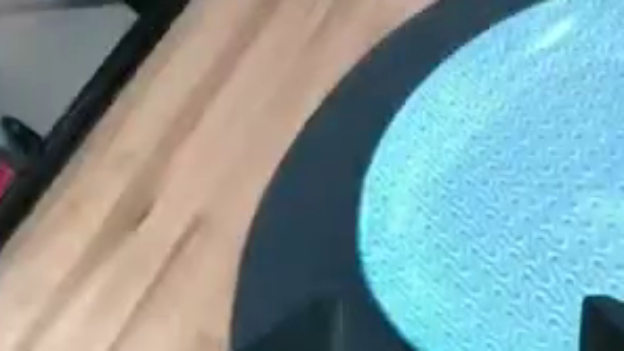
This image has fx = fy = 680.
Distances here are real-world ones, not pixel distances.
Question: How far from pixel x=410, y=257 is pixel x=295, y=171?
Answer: 13cm

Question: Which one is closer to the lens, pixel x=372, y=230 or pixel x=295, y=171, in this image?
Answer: pixel x=372, y=230

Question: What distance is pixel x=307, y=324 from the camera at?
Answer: 9cm

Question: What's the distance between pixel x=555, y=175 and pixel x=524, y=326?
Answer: 7cm

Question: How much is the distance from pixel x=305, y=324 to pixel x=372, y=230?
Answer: 23cm

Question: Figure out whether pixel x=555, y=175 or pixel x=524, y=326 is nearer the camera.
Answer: pixel x=524, y=326

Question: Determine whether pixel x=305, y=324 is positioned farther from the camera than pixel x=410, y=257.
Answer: nope

